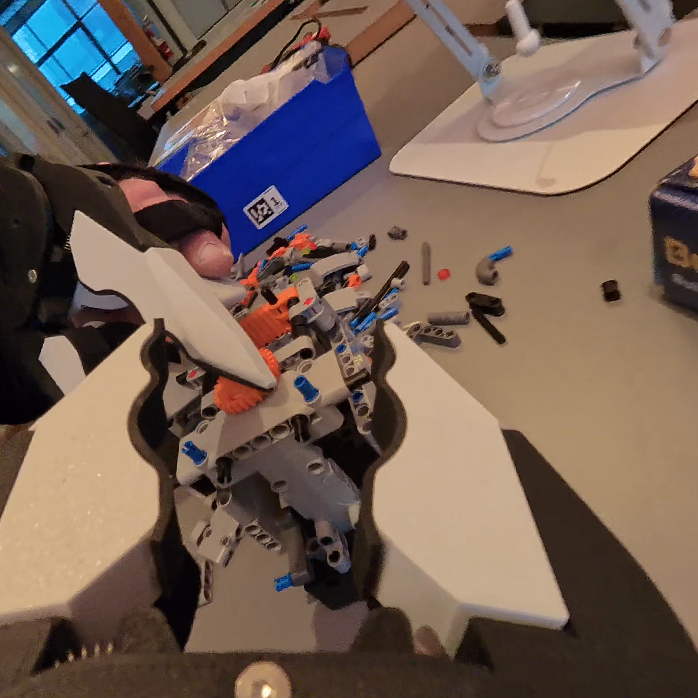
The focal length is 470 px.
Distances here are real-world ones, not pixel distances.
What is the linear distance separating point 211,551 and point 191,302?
16.5 cm

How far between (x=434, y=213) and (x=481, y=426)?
31.4cm

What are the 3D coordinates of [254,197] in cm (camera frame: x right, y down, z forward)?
(-10.5, -15.8, 49.2)

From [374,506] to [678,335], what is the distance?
0.200m

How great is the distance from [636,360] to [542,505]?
0.560 ft

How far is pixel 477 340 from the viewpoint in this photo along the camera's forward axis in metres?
0.276

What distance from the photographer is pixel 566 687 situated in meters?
0.057

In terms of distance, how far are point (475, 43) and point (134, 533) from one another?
0.489 meters

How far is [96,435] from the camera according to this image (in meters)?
0.081

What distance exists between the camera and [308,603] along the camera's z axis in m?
0.214

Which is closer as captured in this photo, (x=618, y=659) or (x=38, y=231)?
(x=618, y=659)

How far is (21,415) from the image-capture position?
0.438 metres

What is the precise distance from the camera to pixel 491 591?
0.217 feet

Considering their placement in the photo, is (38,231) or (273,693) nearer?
(273,693)

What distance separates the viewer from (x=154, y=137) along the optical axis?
220.9 centimetres

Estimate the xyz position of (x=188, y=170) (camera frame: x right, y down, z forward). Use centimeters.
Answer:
(-20.5, -22.2, 57.2)

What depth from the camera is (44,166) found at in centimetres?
17.3

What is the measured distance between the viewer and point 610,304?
0.826ft

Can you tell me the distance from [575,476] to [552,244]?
0.149 m

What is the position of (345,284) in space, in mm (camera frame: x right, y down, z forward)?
(-7, -50, 376)
